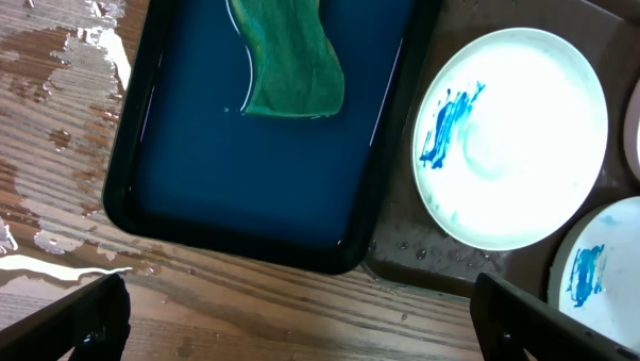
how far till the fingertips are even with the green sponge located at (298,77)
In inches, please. Roughly 6.7 in
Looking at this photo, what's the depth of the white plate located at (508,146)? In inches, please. Roughly 12.0 in
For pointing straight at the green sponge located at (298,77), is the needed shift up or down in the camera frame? Up
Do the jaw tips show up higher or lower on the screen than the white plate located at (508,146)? Lower
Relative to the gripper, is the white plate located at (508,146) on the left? No
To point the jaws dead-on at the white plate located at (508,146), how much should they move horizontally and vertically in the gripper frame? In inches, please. Right by 7.3 in, then down by 1.7 in
